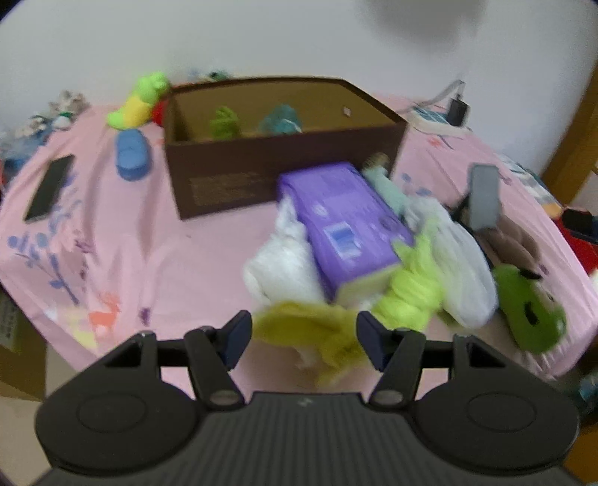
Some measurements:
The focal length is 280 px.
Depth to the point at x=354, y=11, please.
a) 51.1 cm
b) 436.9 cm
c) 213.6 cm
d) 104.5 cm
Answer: a
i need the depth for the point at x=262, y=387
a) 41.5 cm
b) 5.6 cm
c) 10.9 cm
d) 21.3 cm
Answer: d
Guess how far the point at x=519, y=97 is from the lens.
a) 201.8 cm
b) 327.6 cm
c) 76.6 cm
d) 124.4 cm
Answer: c
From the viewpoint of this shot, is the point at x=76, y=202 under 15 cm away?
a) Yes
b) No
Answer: b
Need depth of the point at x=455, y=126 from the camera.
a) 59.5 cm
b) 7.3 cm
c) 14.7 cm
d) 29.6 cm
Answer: a
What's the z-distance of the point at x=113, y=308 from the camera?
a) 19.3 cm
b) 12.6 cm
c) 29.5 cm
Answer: c
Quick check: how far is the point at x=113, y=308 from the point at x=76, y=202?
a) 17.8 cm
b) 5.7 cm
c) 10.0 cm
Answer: a
